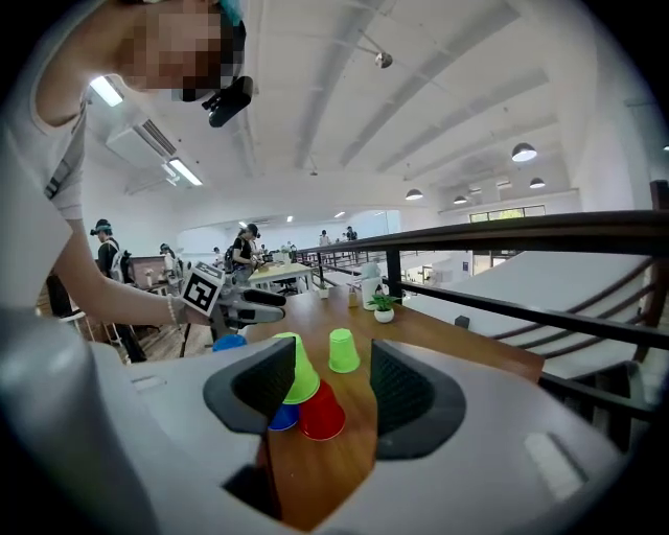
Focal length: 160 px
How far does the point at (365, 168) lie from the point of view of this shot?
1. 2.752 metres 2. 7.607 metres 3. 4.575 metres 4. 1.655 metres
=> 3.
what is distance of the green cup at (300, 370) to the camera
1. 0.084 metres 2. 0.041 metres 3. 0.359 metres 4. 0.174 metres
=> 4.
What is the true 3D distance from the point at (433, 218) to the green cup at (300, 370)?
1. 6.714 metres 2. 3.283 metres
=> 1.
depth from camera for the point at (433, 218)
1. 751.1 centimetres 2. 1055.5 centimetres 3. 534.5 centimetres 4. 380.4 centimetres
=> 3.
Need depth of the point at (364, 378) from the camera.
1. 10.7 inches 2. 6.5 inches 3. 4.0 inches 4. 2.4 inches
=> 1.
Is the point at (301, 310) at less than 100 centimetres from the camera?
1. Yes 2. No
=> 1.
